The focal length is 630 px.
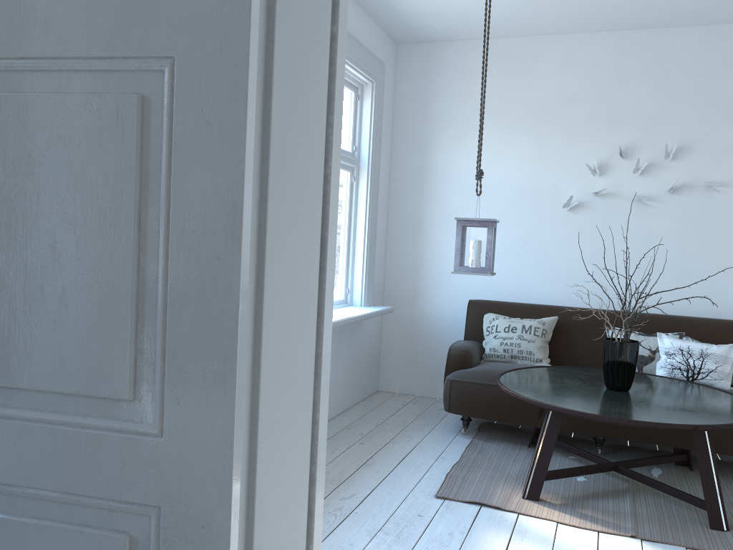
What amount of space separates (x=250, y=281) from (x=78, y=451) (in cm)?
41

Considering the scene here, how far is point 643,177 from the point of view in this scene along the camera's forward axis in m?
4.49

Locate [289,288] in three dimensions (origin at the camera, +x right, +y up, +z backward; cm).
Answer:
(-14, 0, -114)

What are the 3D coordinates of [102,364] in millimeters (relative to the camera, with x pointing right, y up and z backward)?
(-433, -127, -1040)

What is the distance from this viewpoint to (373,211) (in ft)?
15.3

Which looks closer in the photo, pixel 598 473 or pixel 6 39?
pixel 6 39

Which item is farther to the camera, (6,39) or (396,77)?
(396,77)

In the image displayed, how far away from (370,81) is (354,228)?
3.40 feet

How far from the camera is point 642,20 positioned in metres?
4.29

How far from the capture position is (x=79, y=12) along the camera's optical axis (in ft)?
3.32

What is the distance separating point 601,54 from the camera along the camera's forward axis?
4.55 meters

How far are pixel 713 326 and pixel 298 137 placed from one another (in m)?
3.90

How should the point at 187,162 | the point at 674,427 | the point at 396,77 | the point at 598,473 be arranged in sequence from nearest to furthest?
1. the point at 187,162
2. the point at 674,427
3. the point at 598,473
4. the point at 396,77

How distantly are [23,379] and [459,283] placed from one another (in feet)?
13.6

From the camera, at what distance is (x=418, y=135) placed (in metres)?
5.05

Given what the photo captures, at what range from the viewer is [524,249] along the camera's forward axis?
15.7ft

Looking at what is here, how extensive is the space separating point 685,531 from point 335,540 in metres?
1.57

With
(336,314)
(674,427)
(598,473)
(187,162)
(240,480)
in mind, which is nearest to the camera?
(187,162)

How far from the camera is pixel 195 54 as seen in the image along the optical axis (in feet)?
3.20

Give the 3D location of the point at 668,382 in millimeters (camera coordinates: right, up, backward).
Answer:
(1767, -557, -3708)

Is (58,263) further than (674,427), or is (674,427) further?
(674,427)

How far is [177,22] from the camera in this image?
980 millimetres

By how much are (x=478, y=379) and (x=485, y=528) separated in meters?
1.35
